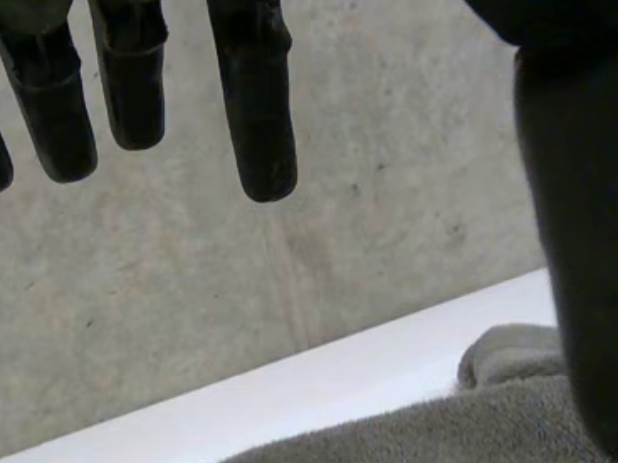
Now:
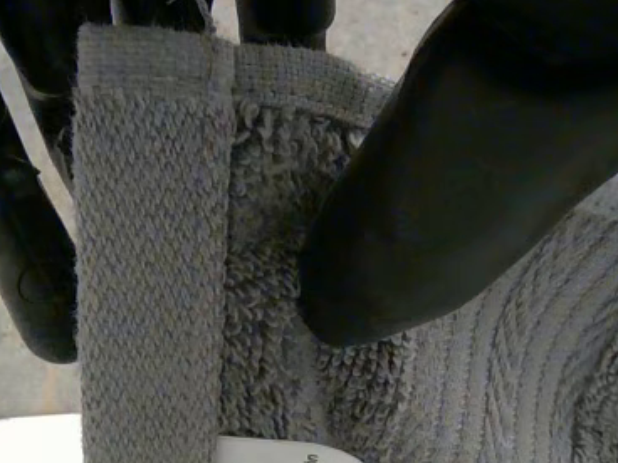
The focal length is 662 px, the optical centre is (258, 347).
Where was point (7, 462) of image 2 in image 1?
out of view
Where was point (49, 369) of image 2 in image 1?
out of view
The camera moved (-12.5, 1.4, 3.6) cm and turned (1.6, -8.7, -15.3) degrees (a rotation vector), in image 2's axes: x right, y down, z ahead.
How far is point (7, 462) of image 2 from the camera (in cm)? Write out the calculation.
Match in image 1: out of view, so can't triangulate
Estimated depth ≈ 51.6 cm
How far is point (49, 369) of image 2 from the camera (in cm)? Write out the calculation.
Match in image 1: out of view, so can't triangulate
Estimated depth ≈ 61.9 cm
